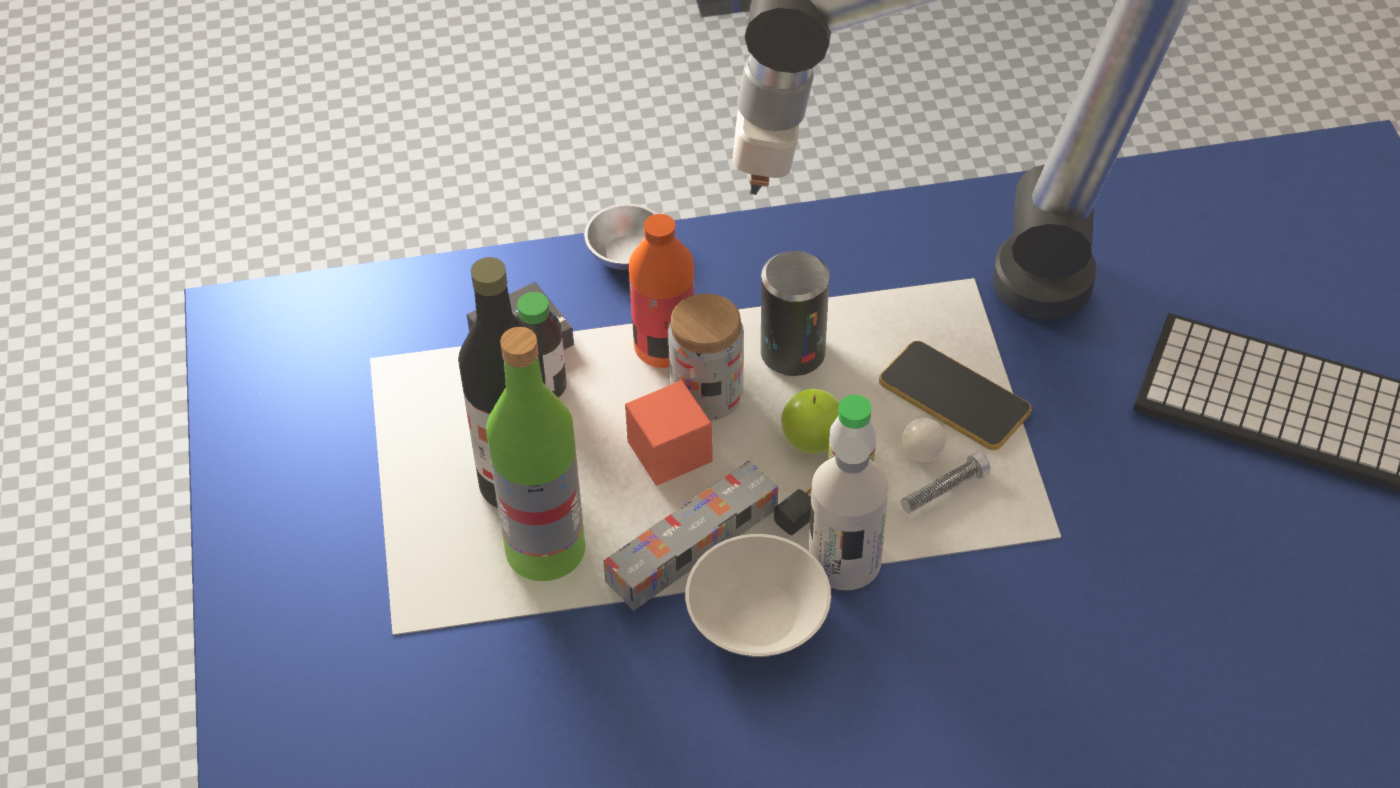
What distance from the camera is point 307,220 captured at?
316.0 centimetres

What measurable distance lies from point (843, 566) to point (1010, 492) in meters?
0.204

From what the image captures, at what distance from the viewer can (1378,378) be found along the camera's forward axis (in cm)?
201.8

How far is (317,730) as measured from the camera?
1805 mm

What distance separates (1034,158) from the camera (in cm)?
322.3

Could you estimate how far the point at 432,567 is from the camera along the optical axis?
191.0 cm

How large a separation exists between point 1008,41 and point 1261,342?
1448 millimetres

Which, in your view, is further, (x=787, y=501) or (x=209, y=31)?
(x=209, y=31)

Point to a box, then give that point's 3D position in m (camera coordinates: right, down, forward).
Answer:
(690, 534), at (-0.009, 0.130, 1.885)

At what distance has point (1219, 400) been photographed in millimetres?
2004

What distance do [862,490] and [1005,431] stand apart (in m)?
0.259

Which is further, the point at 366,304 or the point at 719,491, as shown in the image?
the point at 366,304

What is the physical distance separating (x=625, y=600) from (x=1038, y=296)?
540 millimetres

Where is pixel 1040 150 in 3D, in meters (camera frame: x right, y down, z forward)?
(0.541, -0.387, 3.234)

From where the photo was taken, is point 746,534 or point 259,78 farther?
point 259,78

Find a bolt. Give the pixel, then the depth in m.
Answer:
(948, 482), 1.941 m

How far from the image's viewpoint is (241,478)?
1.982 m

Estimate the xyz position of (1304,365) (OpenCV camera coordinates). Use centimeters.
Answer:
(60.3, -2.8, 203.0)

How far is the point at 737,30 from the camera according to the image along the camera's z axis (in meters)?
3.425
